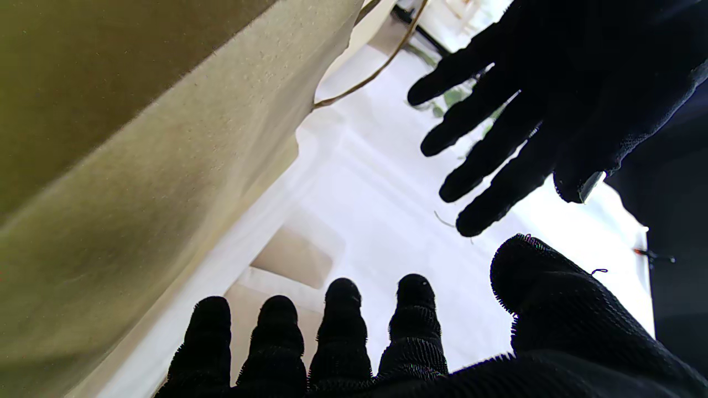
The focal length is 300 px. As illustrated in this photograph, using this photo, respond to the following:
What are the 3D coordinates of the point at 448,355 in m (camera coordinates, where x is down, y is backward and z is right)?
(0.290, -0.565, 0.197)

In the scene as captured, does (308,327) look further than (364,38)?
No

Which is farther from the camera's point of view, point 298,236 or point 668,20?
point 298,236

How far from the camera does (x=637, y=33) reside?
136 mm

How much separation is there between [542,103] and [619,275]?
0.880m

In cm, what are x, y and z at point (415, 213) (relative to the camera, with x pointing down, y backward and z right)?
(2.7, -67.2, 15.9)

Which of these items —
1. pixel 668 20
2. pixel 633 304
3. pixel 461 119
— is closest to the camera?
pixel 668 20

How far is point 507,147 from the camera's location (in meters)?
0.202

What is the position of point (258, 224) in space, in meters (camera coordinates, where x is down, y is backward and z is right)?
(0.043, -0.549, -0.153)

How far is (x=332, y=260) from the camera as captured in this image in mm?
569

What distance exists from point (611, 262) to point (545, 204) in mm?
225

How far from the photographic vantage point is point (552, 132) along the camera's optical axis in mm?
174

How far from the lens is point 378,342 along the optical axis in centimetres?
53.3

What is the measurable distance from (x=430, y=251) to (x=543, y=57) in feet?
1.663

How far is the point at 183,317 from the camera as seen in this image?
452 mm

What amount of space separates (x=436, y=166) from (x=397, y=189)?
140 mm

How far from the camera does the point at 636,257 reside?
831mm

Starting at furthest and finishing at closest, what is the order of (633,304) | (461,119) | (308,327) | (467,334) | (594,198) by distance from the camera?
(594,198) > (633,304) > (467,334) > (308,327) > (461,119)

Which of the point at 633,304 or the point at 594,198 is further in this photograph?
the point at 594,198

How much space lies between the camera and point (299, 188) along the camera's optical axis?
0.608 meters

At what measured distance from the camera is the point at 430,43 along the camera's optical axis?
95.4cm

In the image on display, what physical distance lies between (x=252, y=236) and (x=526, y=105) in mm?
460

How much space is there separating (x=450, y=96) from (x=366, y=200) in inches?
18.43
